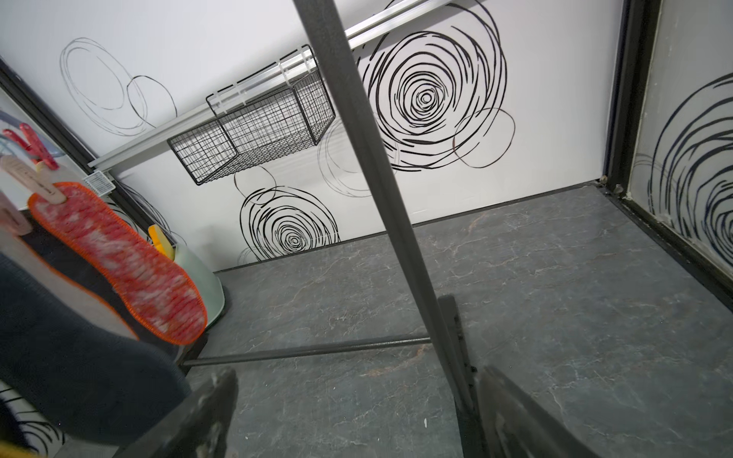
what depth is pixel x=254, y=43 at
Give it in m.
0.503 meters

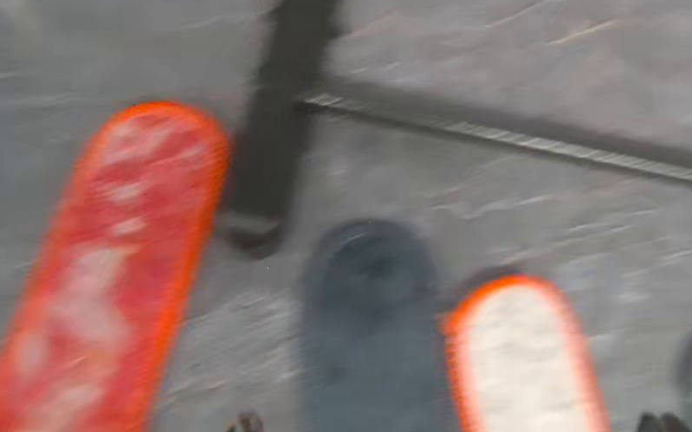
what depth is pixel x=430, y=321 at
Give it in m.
0.259 meters

